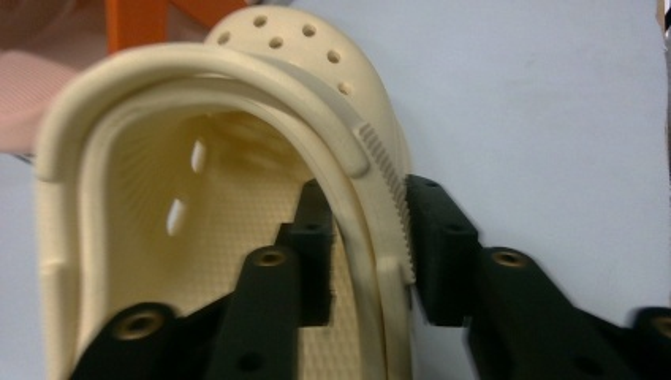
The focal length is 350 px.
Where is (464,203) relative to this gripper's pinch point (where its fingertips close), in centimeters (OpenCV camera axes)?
(5.6, 0.0, 5.9)

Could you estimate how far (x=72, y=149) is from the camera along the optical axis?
8.8 centimetres

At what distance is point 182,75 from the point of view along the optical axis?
85 millimetres

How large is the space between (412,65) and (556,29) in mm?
110

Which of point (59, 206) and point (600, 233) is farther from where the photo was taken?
point (600, 233)

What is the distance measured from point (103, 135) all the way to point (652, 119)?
0.26m

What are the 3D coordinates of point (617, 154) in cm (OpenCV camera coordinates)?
(15.0, -1.9, 18.0)

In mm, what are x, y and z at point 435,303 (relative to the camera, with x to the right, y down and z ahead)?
(23, 26, 77)

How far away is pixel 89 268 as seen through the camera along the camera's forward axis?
0.09m

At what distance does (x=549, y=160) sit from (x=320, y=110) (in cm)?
15.3

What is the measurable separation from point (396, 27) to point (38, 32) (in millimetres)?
248

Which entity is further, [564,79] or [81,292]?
[564,79]

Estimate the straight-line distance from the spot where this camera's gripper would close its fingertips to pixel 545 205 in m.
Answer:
0.11

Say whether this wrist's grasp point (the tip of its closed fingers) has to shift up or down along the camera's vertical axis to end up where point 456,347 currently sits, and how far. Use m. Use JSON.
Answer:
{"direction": "down", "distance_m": 0.056}

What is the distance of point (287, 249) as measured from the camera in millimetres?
75

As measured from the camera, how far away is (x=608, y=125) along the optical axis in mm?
192

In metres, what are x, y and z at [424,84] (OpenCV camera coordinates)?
(0.059, -0.068, 0.223)

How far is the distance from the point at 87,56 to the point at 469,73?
237 millimetres

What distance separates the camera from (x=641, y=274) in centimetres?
14.5

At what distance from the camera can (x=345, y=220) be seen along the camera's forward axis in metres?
0.09

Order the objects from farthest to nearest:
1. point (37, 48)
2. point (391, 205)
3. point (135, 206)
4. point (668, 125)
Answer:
1. point (37, 48)
2. point (668, 125)
3. point (135, 206)
4. point (391, 205)

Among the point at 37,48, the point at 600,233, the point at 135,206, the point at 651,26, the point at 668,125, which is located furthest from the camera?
the point at 651,26

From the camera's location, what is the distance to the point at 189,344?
61 mm

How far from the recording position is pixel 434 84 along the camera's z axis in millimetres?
222

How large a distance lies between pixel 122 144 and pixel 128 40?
121 millimetres

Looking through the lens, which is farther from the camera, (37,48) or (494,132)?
(37,48)

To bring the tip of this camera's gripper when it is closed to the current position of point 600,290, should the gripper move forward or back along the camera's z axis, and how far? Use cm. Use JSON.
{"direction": "forward", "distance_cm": 3.1}
